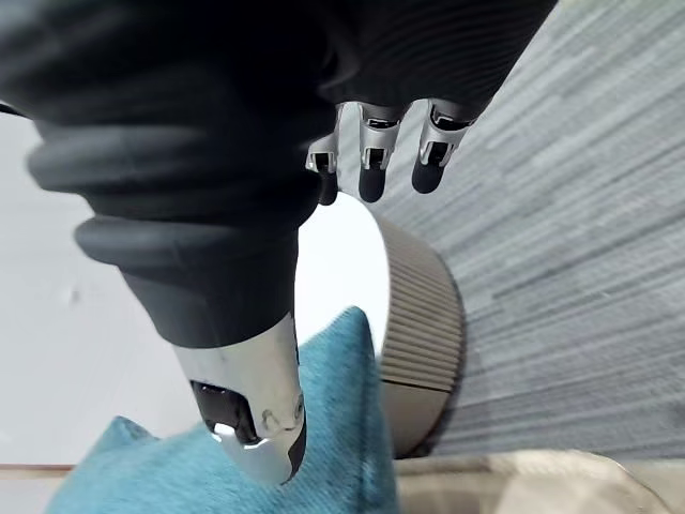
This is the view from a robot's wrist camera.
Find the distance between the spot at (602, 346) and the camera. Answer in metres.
roughly 0.49 metres
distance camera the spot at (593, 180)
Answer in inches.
roughly 22 inches
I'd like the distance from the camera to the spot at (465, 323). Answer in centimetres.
roughly 67 centimetres
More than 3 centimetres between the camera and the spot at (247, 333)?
yes
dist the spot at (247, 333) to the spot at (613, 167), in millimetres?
roughly 707 millimetres
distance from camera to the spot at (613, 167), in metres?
roughly 0.54 metres
